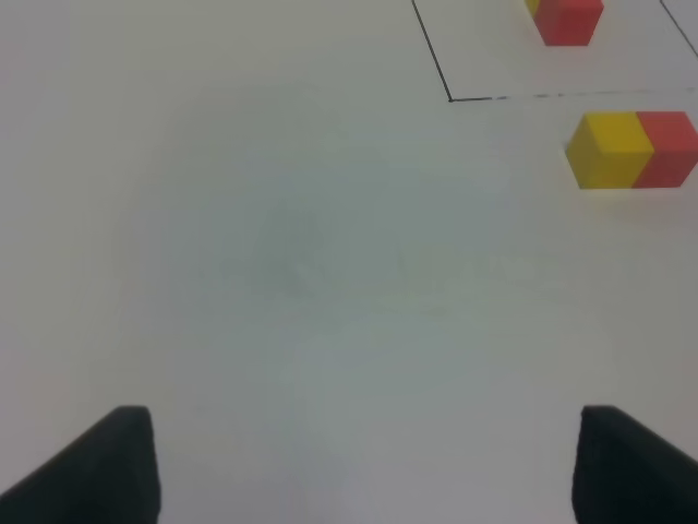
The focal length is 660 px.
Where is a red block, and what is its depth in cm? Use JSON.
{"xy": [672, 133], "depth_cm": 47.0}
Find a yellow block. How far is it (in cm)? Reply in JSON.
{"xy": [609, 150], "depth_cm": 45.9}
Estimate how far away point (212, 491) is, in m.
0.334
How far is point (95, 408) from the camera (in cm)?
35.6
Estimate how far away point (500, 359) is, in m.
0.394
